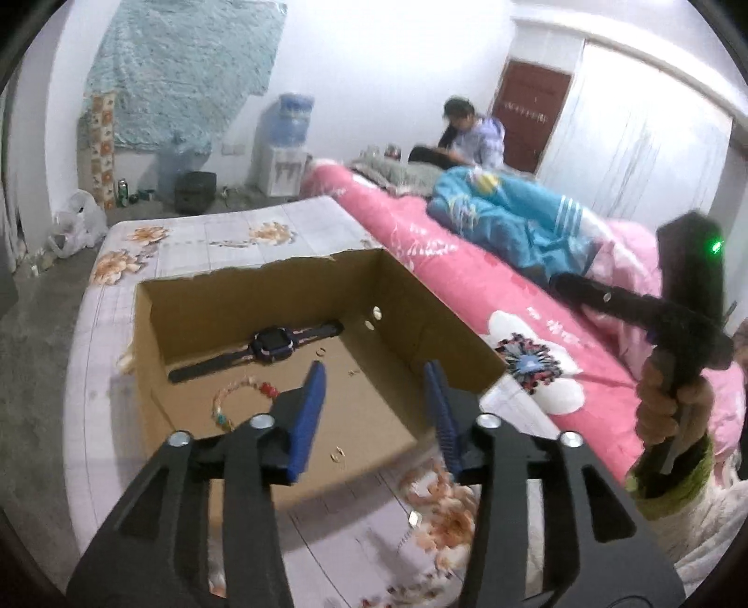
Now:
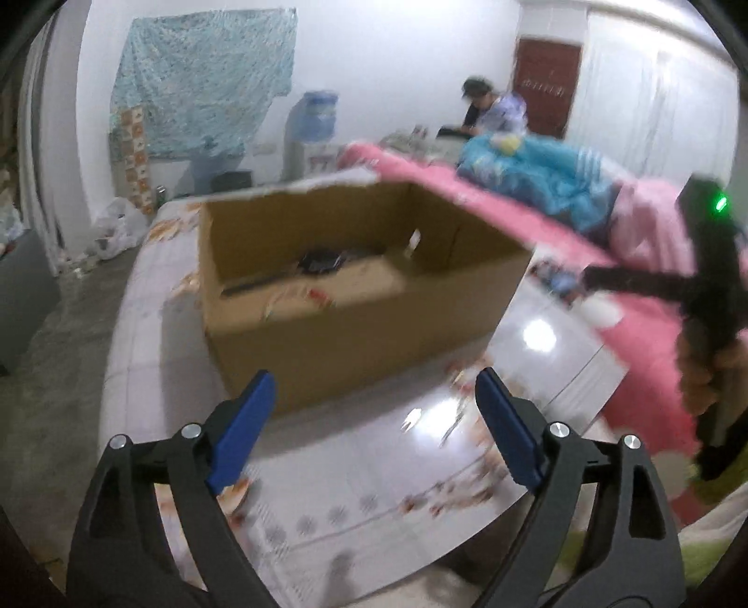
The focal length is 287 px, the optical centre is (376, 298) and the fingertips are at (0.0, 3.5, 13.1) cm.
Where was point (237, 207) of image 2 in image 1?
[179, 285]
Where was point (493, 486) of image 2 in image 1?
[440, 586]
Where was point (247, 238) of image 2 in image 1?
[192, 319]
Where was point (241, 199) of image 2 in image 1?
[184, 278]
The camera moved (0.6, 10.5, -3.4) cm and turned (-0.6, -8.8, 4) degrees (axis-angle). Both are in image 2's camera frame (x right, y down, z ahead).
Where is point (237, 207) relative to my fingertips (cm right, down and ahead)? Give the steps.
Match in image 1: (179, 285)
Lens distortion: too large to triangulate
Depth ≈ 29.2 cm
Right of the camera ≈ -16.0 cm
Down from the camera ≈ -10.4 cm
From the fingertips = (right, down, depth) - fingertips = (-16.0, -10.4, 29.2) - (0.0, 3.5, 13.1) = (-16.0, -13.9, 16.1) cm
Is that point where the fingertips would close? no
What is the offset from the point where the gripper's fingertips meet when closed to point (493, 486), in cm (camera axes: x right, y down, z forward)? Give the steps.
Match in image 1: (440, 586)
Lens distortion: too large to triangulate
Depth ≈ 18.2 cm
Right of the camera ≈ 9.5 cm
Down from the camera ≈ 15.3 cm
From the fingertips = (right, down, depth) - fingertips = (9.5, 15.3, 18.2) - (0.0, 3.5, 13.1) = (9.5, 11.8, 5.1) cm
Is that point where the fingertips would close? no
